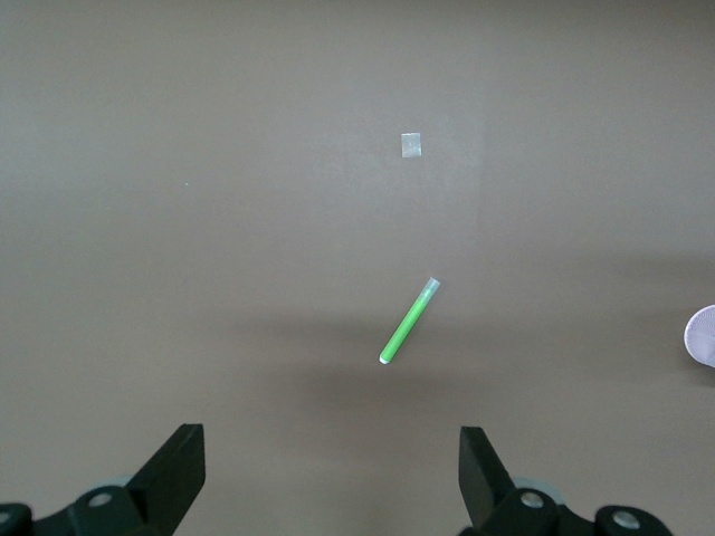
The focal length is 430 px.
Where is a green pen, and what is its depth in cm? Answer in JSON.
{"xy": [413, 315], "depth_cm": 56.5}
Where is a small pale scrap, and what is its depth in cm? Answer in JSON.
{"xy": [410, 140], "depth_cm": 55.3}
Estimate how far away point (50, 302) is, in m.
0.609
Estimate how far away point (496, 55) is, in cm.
53.5
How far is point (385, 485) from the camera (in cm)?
60.5
